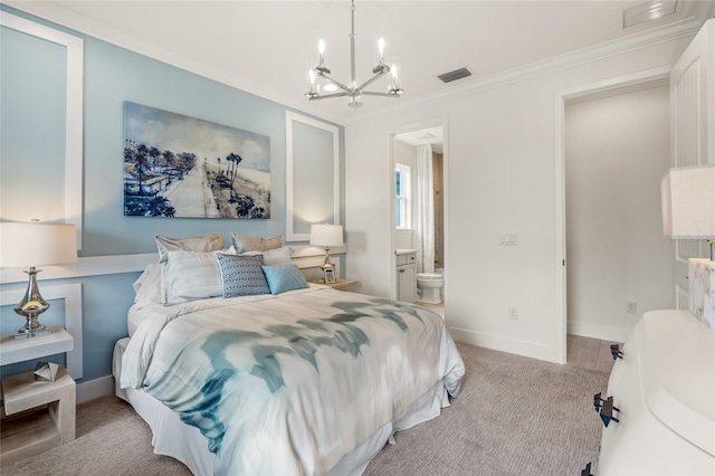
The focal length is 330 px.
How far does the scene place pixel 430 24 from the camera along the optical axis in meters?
2.45

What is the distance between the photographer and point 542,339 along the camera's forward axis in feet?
10.1

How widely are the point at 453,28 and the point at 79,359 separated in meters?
3.61

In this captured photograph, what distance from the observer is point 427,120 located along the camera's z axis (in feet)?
12.4

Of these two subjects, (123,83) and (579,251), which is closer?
(123,83)

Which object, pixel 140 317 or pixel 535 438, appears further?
pixel 140 317

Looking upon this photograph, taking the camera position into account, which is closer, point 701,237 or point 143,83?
point 701,237

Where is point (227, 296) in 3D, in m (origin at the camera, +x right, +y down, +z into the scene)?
(-0.94, 0.42, 2.39)

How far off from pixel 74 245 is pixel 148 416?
3.69 feet

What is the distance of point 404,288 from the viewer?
16.1 feet

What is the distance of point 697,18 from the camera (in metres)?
2.34

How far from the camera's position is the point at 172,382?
162 cm

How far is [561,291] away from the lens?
9.77 ft

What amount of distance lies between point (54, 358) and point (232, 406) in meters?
1.83

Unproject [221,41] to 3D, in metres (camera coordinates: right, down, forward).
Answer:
(-1.10, -1.59, 2.69)

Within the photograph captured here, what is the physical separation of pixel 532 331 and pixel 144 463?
123 inches

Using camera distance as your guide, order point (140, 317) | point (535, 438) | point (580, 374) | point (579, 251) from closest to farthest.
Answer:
point (535, 438) → point (140, 317) → point (580, 374) → point (579, 251)

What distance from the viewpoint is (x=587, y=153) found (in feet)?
12.4

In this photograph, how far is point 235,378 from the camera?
135cm

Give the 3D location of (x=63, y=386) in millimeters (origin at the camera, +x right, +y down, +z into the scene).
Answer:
(-1655, 832, 1867)

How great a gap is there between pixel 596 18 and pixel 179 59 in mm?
3298

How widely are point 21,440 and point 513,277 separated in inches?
146

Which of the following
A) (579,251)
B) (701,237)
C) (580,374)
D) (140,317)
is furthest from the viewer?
(579,251)
